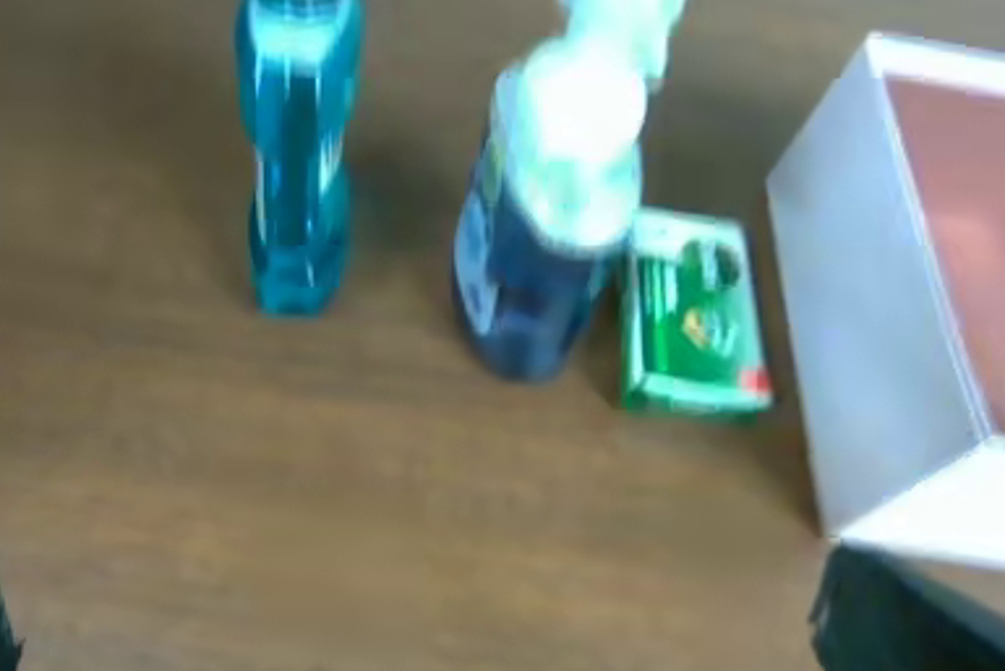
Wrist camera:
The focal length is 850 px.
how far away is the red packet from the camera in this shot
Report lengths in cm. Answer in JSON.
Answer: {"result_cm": null}
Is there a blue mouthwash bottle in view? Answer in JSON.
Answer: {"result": true}
